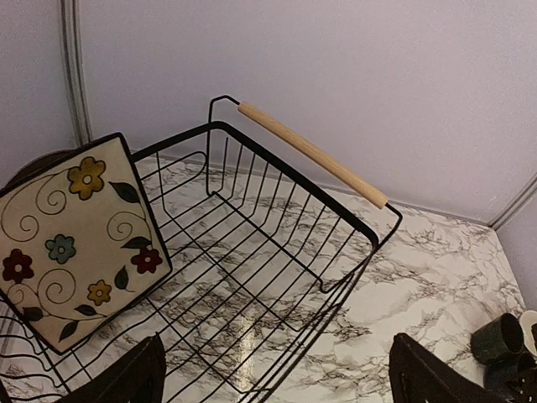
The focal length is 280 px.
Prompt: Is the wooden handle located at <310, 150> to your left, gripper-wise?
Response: No

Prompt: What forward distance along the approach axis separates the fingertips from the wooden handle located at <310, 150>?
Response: 11.7 inches

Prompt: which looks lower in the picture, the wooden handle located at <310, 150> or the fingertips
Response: The fingertips

